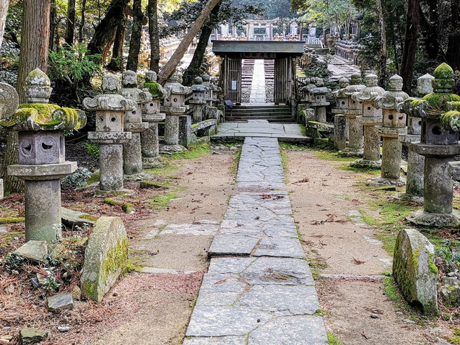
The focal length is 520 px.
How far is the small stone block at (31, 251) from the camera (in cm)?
478.1
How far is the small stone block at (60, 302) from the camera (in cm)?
407.0
